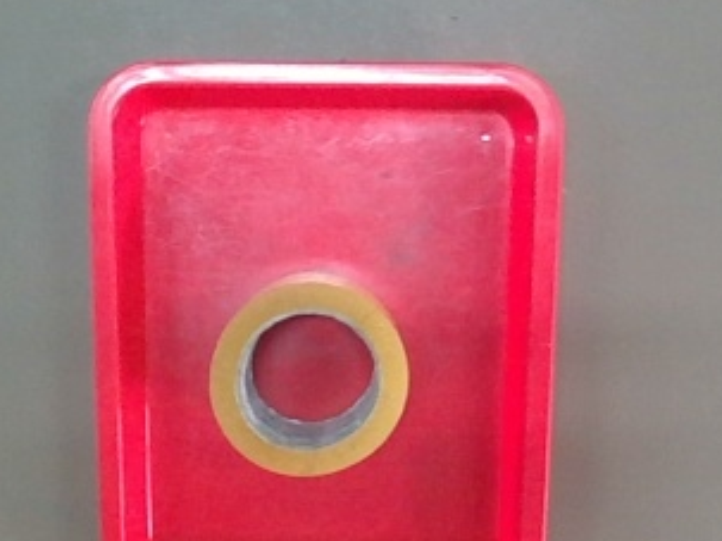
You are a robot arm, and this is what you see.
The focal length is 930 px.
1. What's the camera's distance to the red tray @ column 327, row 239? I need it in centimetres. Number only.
55.3
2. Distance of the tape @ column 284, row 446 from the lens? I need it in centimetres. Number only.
52.4
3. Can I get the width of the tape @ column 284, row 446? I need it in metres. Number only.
0.111
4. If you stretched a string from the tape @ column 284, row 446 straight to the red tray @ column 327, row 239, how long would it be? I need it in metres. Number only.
0.125
